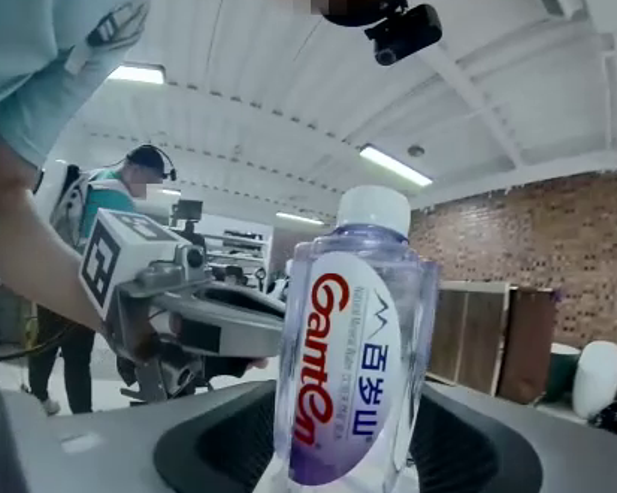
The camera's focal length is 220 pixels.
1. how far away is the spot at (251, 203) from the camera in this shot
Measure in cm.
568.4 centimeters from the camera.
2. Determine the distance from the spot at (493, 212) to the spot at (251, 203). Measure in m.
Looks like 5.067 meters.
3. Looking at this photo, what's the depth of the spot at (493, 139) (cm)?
About 209.1 centimeters.
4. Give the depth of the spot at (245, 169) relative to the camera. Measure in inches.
Close to 160.8 inches.
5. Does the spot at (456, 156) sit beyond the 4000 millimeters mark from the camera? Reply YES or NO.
NO
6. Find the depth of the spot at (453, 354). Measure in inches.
60.6 inches from the camera.
